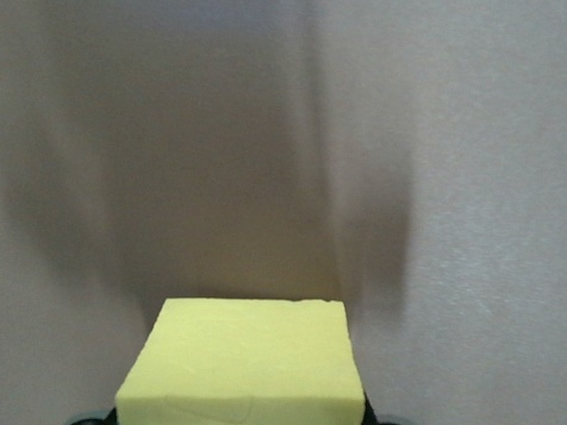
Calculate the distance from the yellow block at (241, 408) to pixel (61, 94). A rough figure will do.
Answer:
12 centimetres
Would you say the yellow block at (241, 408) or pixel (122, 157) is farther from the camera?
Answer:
Pixel (122, 157)
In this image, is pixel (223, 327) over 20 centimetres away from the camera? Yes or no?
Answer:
No
